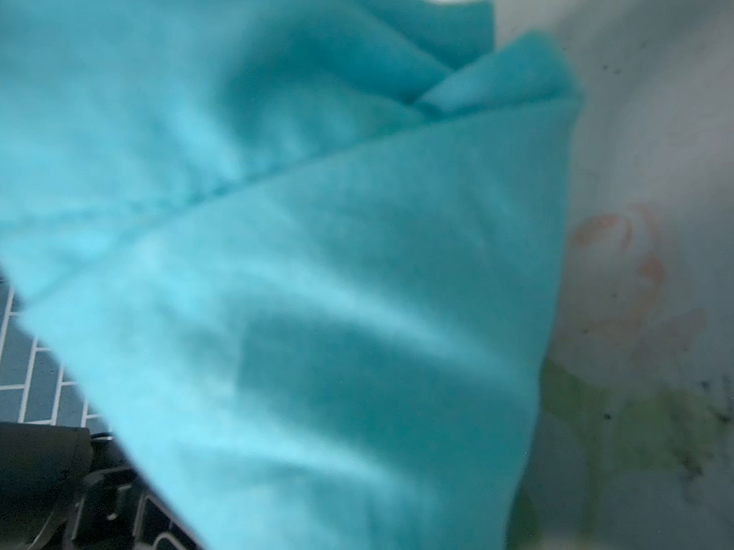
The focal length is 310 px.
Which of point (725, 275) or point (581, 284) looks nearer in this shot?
point (725, 275)

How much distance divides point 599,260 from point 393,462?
0.080 metres

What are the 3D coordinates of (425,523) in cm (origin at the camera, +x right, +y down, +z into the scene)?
(1.3, 5.2, 6.7)

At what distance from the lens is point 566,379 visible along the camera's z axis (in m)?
0.093

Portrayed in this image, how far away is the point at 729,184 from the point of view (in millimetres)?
69

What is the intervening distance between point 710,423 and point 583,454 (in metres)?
0.031

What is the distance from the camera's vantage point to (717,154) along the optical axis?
0.071 metres

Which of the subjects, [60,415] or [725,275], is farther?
[60,415]

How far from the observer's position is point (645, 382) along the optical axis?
0.078m

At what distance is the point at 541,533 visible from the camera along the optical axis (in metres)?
0.094

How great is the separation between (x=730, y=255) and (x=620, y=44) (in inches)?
2.56

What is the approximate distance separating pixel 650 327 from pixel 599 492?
46mm

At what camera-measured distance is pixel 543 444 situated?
0.316ft

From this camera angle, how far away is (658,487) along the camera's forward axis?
73 millimetres

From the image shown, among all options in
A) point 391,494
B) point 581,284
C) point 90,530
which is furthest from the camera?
point 90,530

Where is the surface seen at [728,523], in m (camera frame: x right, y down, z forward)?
(0.082, 0.052, 0.063)

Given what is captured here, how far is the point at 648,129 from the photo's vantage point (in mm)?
83
